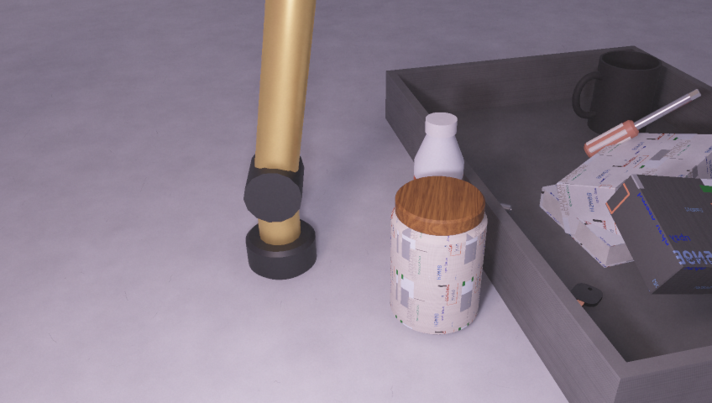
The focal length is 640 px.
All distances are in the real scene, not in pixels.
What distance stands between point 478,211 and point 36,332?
41.1cm

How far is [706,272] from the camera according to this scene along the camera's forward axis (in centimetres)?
47.3

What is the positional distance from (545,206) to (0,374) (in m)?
0.570

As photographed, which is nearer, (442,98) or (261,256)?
(261,256)

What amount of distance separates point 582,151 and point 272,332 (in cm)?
50.3

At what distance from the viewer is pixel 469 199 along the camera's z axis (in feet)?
1.740

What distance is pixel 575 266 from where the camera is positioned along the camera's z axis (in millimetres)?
644

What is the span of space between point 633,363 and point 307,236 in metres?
0.324

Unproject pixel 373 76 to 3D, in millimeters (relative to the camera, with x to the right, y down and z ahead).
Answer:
(30, -217, 1110)

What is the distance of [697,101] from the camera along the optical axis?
860mm

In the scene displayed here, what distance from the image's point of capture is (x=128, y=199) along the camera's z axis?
778 millimetres

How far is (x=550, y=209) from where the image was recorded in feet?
2.372

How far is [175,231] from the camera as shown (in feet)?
2.354

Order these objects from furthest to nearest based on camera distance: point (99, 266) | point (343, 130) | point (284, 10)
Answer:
point (343, 130), point (99, 266), point (284, 10)

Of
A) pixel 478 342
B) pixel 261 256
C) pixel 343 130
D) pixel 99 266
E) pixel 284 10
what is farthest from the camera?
pixel 343 130

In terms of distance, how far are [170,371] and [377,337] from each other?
0.588ft

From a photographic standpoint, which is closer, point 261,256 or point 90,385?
point 90,385

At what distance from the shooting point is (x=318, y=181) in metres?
0.805

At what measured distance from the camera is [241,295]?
621 mm

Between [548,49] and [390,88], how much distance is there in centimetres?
45.9

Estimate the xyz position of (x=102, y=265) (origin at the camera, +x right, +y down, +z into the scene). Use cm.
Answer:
(-26.4, 6.7, 66.6)

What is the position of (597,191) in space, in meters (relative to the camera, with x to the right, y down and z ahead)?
(0.242, -0.010, 0.639)

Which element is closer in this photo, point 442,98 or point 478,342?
point 478,342
